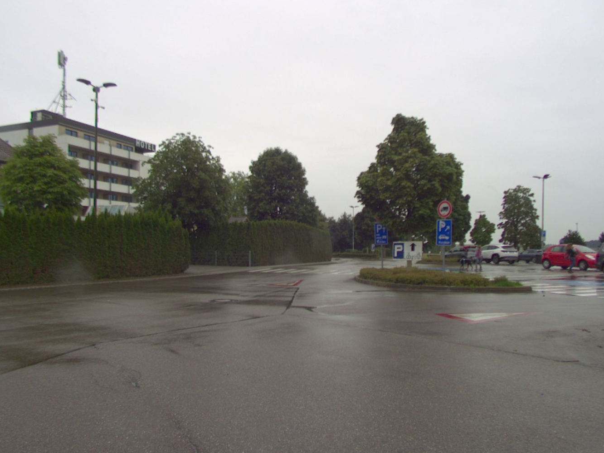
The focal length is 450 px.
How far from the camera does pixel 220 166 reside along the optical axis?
1248 inches

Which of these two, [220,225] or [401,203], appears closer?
[401,203]

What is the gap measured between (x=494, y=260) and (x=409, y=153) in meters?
26.0

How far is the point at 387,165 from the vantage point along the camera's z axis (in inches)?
722

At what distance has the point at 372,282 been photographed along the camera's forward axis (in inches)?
669

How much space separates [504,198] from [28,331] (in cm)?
7115

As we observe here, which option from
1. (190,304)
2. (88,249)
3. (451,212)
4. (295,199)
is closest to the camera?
(190,304)

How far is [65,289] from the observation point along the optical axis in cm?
1882

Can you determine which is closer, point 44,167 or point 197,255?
point 44,167

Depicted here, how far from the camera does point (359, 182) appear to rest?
59.5 ft

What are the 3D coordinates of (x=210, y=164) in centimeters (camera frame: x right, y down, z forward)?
(-587, -387, 2894)

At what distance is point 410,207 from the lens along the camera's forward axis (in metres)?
17.2

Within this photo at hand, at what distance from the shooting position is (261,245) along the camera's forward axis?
30.1 m

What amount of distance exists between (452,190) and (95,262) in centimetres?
1543

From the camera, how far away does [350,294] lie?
14.4m

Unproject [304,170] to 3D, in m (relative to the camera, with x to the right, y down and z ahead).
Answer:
(0.25, -5.65, 46.92)

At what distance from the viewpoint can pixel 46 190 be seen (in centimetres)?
2017

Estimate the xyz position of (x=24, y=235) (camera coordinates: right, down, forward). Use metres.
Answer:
(-11.13, 0.34, 17.68)

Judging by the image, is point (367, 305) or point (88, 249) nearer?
point (367, 305)

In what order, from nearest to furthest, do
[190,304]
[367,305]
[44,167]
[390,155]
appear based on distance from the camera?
1. [367,305]
2. [190,304]
3. [390,155]
4. [44,167]

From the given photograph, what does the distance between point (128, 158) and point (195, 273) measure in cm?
5761

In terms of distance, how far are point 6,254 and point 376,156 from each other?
15.0 m

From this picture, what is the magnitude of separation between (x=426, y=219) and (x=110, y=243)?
13788 mm
